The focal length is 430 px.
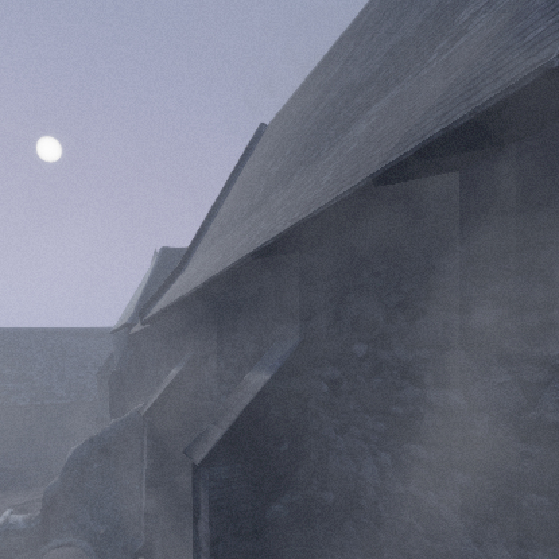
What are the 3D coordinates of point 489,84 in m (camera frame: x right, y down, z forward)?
(0.97, -0.91, 2.29)

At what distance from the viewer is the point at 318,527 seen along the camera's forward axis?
4113 millimetres

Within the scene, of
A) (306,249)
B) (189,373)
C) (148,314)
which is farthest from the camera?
(148,314)

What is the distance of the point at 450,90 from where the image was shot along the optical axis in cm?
285

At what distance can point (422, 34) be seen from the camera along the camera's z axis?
521 centimetres

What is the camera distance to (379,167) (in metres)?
2.82

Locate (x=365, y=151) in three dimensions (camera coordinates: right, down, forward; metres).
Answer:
(0.64, -0.97, 3.58)

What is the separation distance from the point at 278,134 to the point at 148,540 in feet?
31.3

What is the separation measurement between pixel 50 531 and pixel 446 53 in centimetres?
1195

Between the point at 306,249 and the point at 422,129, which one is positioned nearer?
the point at 422,129

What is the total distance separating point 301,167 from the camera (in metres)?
6.71

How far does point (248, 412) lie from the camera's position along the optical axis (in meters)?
4.12

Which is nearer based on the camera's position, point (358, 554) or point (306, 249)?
point (358, 554)

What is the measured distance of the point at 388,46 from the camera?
20.5 ft

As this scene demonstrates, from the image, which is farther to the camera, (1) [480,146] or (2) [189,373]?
(2) [189,373]

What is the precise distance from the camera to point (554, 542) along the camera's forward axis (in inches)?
87.9

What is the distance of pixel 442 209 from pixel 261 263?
7.78 ft

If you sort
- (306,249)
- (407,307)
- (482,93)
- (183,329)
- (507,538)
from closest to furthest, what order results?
(482,93) → (507,538) → (407,307) → (306,249) → (183,329)

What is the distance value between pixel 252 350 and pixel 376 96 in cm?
340

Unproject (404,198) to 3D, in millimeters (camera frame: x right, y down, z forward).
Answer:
(894, -571, 3370)

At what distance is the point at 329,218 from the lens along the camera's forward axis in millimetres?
3483

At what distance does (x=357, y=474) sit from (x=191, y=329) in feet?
18.3

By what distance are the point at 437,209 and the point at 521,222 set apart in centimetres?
62
